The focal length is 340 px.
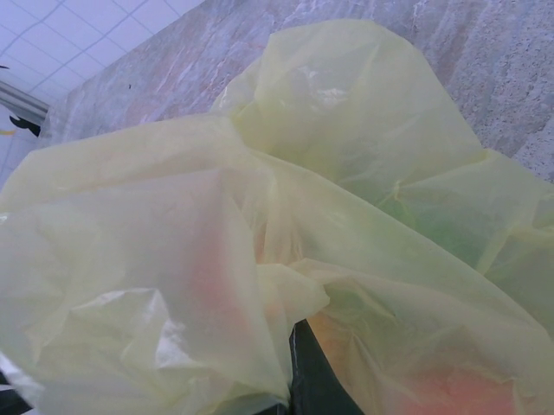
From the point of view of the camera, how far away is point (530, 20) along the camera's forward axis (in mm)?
207

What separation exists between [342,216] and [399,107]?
3.16 inches

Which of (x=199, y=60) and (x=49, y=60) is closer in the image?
(x=199, y=60)

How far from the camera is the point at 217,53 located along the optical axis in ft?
1.344

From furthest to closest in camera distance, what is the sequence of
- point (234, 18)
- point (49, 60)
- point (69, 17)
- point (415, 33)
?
point (49, 60)
point (69, 17)
point (234, 18)
point (415, 33)

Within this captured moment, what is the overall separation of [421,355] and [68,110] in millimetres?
759

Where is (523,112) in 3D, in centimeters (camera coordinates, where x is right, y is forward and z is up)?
(14.0, 19.2, 5.5)

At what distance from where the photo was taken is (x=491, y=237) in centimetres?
17.2

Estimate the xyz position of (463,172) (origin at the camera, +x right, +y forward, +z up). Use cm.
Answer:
(10.0, 18.3, 1.9)

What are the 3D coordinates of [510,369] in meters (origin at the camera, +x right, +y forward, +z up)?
(0.096, 0.140, -0.068)

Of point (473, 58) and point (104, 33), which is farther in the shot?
point (104, 33)

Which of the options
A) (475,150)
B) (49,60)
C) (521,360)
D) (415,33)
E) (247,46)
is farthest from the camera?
(49,60)

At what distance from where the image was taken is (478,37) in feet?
0.730

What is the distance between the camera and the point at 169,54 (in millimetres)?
486

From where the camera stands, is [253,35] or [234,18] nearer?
[253,35]

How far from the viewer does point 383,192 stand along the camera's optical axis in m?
0.190

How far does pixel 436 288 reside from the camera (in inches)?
5.86

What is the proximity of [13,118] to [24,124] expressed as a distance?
0.023 m

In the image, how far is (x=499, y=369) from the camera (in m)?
0.141

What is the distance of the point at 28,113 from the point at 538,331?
96.4cm

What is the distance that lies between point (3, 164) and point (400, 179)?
863 millimetres

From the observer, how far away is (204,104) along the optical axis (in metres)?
0.387
